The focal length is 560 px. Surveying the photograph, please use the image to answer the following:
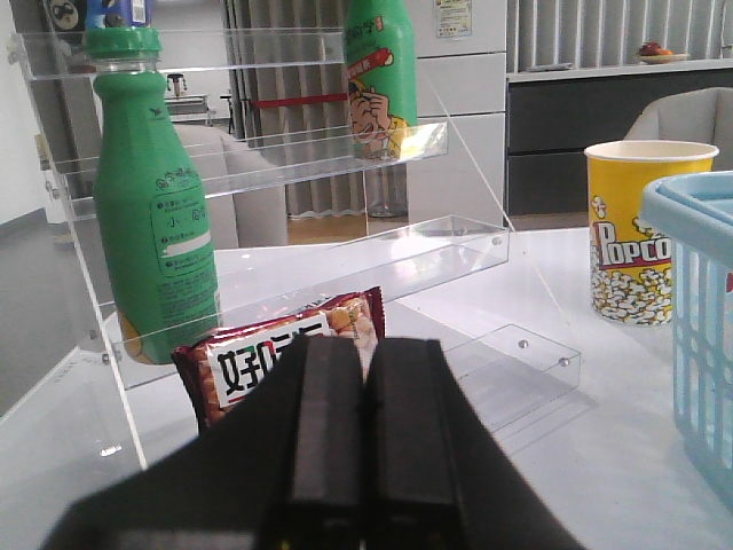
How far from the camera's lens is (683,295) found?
0.36 meters

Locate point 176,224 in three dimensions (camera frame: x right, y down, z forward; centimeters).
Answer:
(-11.5, -1.7, 34.1)

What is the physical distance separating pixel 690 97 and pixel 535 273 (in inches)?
46.63

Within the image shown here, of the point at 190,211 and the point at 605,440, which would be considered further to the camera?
the point at 605,440

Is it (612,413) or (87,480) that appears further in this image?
(612,413)

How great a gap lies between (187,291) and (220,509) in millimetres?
306

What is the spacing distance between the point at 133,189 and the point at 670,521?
0.37 m

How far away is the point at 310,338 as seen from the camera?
4.26 inches

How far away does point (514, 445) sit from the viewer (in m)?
0.41

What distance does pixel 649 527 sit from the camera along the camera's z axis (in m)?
0.34

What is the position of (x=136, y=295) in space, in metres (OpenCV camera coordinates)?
(-0.141, 0.026, 0.347)

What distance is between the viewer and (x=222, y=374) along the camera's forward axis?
0.33 metres

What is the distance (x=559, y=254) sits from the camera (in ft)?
2.62

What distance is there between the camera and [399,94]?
1.642 feet

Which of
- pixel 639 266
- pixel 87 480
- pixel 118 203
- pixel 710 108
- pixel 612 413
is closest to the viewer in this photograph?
pixel 118 203

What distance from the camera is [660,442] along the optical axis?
1.338 feet

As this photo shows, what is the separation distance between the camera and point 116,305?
363 millimetres

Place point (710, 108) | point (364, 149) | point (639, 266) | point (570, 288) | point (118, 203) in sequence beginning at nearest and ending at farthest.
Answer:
1. point (118, 203)
2. point (364, 149)
3. point (639, 266)
4. point (570, 288)
5. point (710, 108)

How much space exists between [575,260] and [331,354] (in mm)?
728

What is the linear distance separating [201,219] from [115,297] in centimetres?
7.4

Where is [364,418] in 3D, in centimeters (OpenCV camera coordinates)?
(0.0, 2.6, 8.9)

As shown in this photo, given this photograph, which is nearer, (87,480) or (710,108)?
(87,480)

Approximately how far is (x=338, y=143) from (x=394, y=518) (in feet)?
1.43
